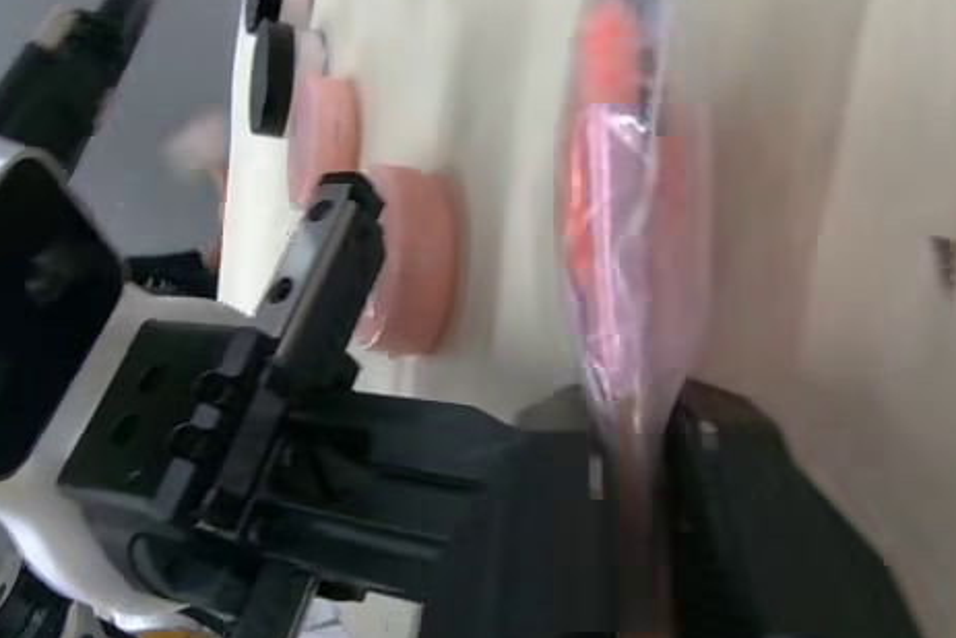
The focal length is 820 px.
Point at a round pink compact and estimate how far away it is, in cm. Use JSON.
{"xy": [403, 323], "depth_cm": 21.7}
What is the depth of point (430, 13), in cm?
24.3
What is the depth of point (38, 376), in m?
0.134
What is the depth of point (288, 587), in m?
0.139
